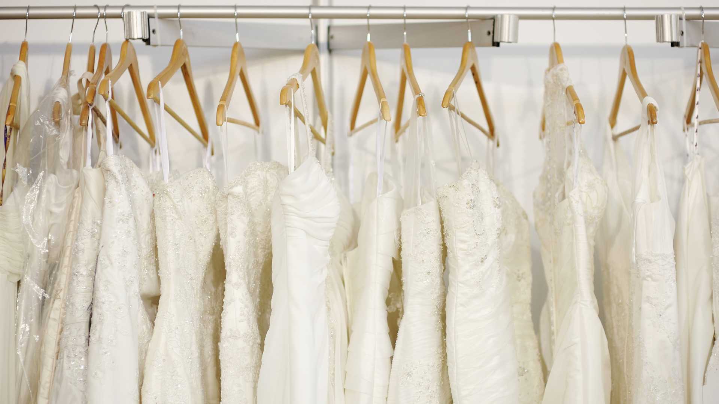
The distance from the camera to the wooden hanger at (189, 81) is 1.87 m.
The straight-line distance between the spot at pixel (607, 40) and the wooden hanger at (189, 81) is 0.98 m.
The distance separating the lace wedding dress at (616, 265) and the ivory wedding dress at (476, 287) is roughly 0.36 m.
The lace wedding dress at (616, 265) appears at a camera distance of 1.78 m.
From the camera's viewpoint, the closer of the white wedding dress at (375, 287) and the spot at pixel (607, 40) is the white wedding dress at (375, 287).
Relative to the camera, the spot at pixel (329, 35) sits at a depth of 2.12 m.
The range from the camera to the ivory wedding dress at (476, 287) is 1.57 m.
